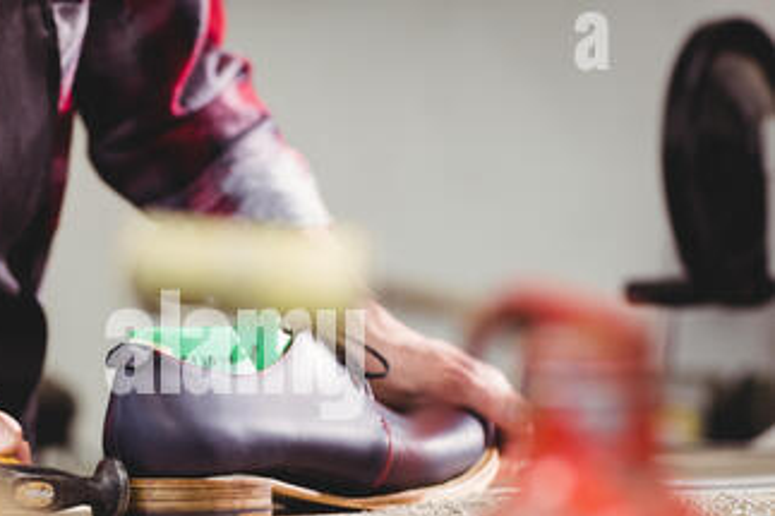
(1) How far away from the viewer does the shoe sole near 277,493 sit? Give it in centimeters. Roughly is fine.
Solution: 139 centimeters.
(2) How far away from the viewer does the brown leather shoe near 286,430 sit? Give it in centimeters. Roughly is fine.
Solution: 135 centimeters.
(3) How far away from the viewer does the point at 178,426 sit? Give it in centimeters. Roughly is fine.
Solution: 132 centimeters.
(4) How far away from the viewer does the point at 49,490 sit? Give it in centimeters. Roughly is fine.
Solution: 125 centimeters.
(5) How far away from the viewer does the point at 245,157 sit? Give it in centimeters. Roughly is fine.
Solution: 173 centimeters.
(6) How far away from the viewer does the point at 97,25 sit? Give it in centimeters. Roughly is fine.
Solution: 183 centimeters.
